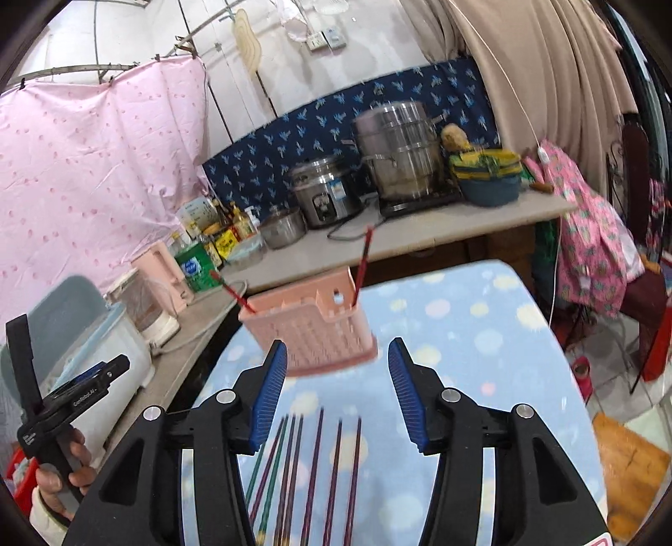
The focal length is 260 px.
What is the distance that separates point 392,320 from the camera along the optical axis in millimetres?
478

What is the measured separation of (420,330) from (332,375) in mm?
167

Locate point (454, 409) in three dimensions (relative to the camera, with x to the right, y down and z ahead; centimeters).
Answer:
(3.5, 3.8, 6.6)

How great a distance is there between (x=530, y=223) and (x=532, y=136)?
0.474 metres

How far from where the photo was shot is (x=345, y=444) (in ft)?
0.973

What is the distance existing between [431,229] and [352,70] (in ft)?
3.006

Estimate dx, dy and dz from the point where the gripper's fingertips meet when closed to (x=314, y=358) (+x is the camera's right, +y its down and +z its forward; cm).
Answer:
(-3.9, 8.9, 28.4)

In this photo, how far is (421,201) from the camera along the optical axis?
30.86 inches

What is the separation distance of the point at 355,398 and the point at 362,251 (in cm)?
43.4

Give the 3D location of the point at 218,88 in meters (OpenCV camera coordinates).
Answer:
(-0.646, -1.047, 1.006)

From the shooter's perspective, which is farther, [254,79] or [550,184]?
[254,79]

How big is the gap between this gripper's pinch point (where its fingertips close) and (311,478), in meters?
0.252

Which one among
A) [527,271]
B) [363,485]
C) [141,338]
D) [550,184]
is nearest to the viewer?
[363,485]

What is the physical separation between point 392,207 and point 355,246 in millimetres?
202

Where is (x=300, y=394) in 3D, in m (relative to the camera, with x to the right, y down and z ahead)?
(-0.063, 0.186, 0.402)

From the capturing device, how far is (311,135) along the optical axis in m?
1.035

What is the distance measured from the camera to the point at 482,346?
34.0cm

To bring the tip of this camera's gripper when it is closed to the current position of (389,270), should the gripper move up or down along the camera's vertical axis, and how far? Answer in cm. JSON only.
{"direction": "up", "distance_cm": 7.3}

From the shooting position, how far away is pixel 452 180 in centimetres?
83.3

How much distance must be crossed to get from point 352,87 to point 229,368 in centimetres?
113.8

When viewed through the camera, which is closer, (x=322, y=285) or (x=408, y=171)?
(x=322, y=285)

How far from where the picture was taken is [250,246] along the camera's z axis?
93.3 cm

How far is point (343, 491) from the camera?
23.7 cm

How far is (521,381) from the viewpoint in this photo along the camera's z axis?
262mm

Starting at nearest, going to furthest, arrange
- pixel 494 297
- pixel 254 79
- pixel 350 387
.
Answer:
1. pixel 350 387
2. pixel 494 297
3. pixel 254 79

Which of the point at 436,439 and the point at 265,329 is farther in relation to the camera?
the point at 265,329

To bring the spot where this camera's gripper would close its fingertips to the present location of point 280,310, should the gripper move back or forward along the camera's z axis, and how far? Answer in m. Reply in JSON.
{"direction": "forward", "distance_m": 0.236}
